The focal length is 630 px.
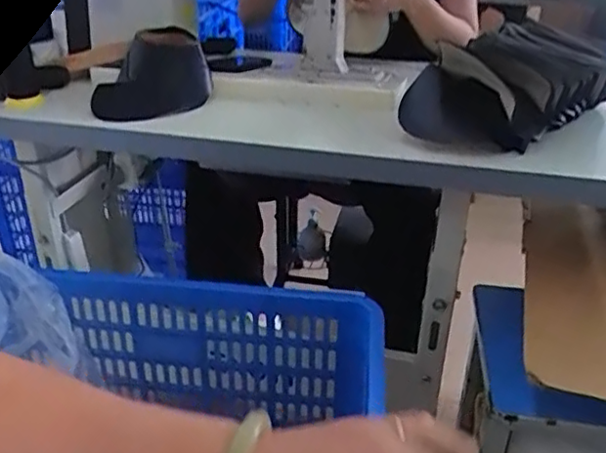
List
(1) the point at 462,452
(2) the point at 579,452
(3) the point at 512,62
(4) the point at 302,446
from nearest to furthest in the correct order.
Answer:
1. (4) the point at 302,446
2. (1) the point at 462,452
3. (3) the point at 512,62
4. (2) the point at 579,452

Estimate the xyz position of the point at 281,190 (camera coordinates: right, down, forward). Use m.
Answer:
(-0.052, -0.087, 1.532)

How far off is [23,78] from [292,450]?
2.909 feet

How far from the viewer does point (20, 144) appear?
1119 mm

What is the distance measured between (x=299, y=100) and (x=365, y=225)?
1.554ft

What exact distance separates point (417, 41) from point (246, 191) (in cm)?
51.8

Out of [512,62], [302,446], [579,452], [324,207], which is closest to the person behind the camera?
[302,446]

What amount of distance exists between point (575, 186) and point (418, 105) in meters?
0.344

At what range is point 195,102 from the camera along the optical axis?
1.037 metres

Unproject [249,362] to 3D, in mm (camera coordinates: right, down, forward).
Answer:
(-76, 195, 890)

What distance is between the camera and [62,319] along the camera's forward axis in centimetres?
87.8

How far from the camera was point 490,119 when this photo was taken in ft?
2.872

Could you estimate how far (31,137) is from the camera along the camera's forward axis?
1106mm

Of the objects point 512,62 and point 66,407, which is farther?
point 512,62

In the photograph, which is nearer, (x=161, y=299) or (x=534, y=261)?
(x=161, y=299)

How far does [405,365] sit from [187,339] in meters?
0.462

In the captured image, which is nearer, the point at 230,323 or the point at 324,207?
the point at 230,323

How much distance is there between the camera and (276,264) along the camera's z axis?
1.733 metres

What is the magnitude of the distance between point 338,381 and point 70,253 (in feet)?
2.154

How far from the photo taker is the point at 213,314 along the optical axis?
0.874m

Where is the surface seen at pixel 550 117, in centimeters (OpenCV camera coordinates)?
(32.2, -14.1, 82.7)

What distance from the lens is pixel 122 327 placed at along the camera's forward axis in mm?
892

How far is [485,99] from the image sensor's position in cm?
84.3
